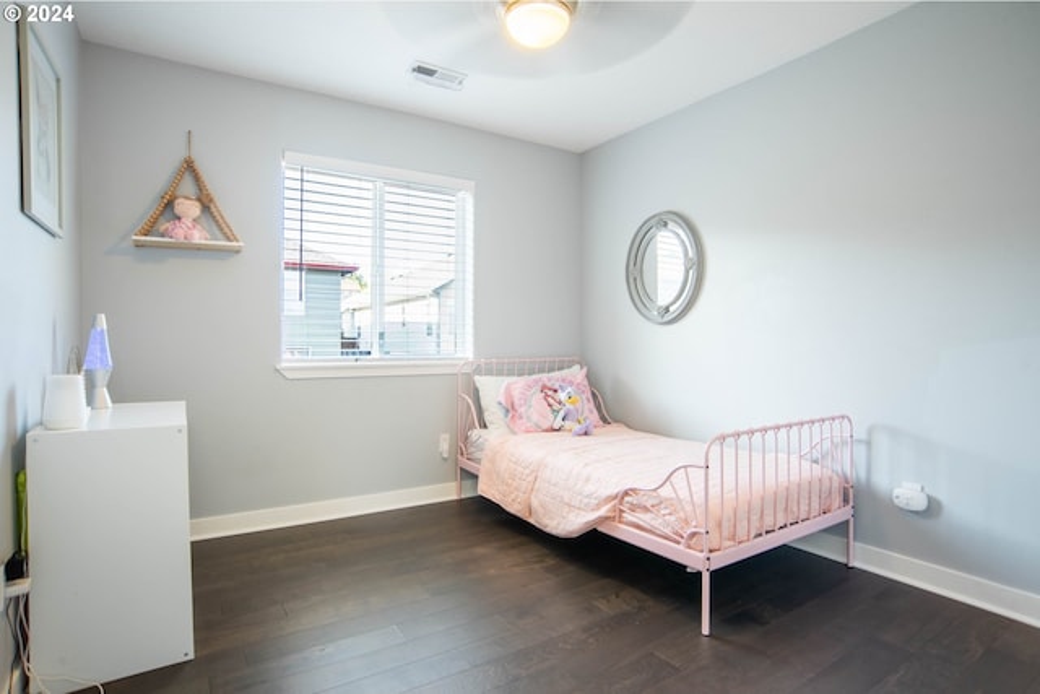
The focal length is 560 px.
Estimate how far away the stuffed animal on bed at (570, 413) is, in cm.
347.1
